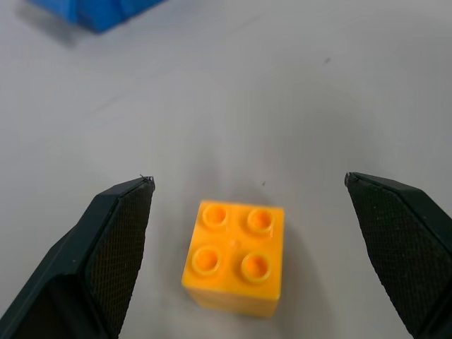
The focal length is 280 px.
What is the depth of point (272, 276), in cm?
10.1
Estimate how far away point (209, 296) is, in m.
0.110
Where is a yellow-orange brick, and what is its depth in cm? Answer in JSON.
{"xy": [234, 256], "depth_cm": 10.7}
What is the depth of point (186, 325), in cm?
12.0
